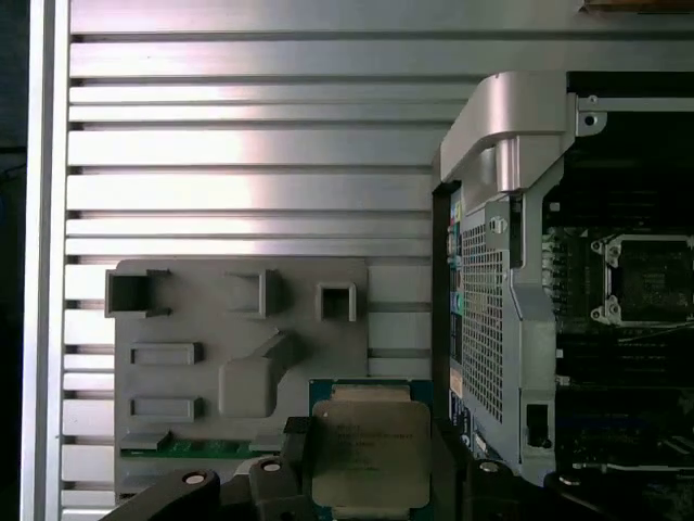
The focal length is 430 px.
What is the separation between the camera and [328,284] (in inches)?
12.99

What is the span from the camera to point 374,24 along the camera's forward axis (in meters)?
0.38

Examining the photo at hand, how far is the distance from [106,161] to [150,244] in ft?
0.28

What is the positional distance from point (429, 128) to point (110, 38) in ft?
0.98

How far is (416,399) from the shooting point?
0.533ft

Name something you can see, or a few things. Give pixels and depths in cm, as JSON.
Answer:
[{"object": "small silver-topped square cpu", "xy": [369, 457], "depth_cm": 15.1}]

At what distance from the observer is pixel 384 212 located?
1.232ft

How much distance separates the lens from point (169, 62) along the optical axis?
38.2 cm

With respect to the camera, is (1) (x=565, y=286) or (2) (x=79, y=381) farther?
(2) (x=79, y=381)

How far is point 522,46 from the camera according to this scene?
0.37 meters

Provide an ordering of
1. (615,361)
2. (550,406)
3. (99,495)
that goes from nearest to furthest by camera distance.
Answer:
(550,406) < (615,361) < (99,495)

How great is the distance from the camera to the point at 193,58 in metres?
0.38

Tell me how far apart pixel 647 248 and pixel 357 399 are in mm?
313

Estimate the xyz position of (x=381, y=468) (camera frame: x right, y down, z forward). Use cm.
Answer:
(1.3, 7.2, 15.1)

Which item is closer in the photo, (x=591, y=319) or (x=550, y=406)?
(x=550, y=406)

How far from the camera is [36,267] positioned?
14.97 inches

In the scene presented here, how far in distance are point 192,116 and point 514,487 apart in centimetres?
37.6

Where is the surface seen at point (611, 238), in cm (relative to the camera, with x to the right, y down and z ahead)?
(21.6, -2.2, 34.6)
